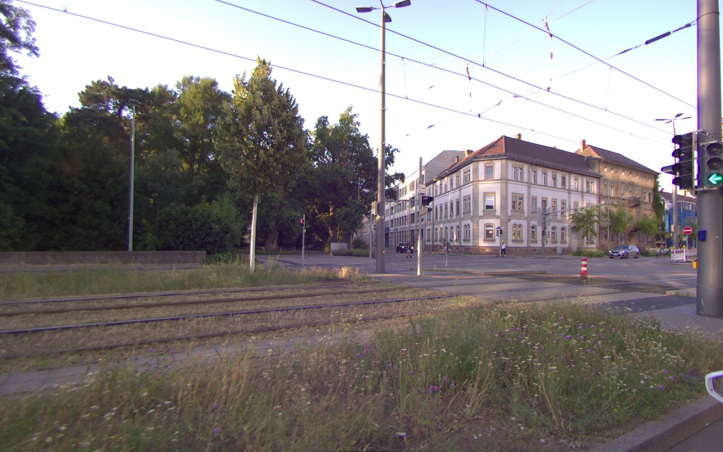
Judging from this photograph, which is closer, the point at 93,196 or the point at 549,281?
the point at 549,281

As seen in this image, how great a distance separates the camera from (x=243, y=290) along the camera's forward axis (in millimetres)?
9449

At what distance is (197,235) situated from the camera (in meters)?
23.1

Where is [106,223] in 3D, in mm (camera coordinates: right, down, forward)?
(-14846, -296, 21344)

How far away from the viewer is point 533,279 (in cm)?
1322

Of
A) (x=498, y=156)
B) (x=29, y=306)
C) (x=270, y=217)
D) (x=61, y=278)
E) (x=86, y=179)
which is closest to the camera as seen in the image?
(x=29, y=306)

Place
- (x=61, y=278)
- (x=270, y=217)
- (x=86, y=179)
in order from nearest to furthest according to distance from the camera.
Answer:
(x=61, y=278) → (x=86, y=179) → (x=270, y=217)

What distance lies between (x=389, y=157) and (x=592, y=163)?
3559 cm

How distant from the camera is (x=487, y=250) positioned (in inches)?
1885

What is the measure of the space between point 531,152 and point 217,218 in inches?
1780

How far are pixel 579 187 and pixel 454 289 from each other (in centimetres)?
5720

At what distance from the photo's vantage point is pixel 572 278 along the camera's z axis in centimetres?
1337

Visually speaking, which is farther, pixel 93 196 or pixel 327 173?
pixel 327 173

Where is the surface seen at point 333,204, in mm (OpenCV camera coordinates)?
(-4533, -3477, 54739)

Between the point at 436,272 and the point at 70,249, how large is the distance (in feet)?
61.3

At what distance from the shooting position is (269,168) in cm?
1278

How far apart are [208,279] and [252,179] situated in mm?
4394

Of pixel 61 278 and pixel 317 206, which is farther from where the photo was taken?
pixel 317 206

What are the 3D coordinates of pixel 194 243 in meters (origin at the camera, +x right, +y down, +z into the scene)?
(-10.66, 0.86, 23.30)

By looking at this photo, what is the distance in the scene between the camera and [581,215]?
5052cm

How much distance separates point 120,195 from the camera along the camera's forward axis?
22159 mm

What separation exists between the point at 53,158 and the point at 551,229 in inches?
2191

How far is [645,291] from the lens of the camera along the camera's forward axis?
10.2m
